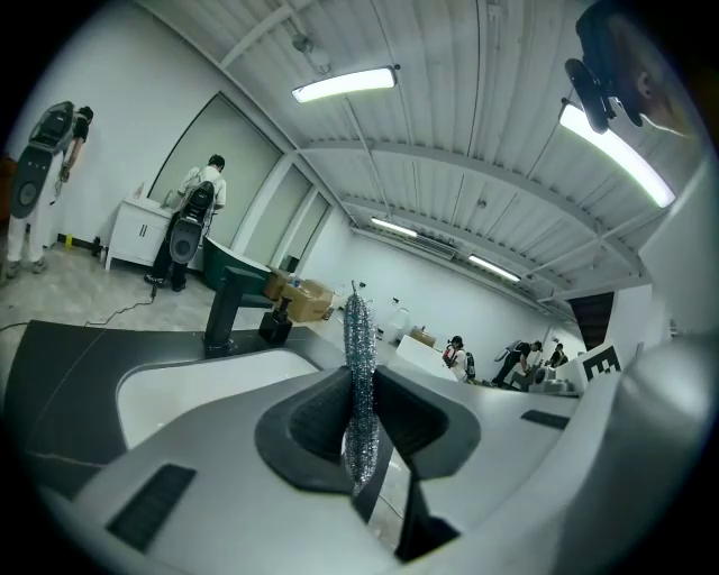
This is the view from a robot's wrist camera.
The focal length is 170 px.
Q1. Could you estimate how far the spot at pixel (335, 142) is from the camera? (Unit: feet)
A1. 7.0 ft

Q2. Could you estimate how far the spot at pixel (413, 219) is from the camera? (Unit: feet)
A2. 10.6 ft

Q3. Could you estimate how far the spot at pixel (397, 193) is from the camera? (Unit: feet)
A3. 9.5 ft

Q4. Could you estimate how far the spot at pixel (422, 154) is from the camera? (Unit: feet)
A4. 5.3 ft

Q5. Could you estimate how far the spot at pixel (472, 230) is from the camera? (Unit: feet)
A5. 9.0 ft

